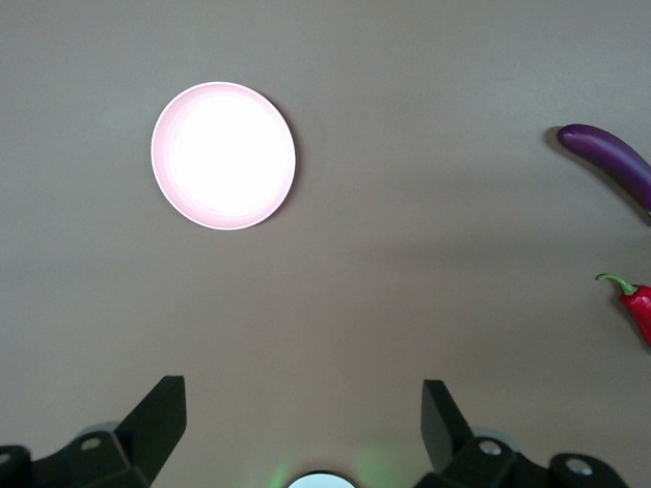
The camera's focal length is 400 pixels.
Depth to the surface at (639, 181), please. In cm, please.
It's about 53.2cm away.
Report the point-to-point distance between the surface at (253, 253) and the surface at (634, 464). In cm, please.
The distance is about 74.7cm.
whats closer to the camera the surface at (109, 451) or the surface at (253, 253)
It looks like the surface at (109, 451) is nearer.
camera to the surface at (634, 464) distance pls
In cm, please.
I'd say 68.4cm.
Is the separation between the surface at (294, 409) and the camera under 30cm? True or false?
False.
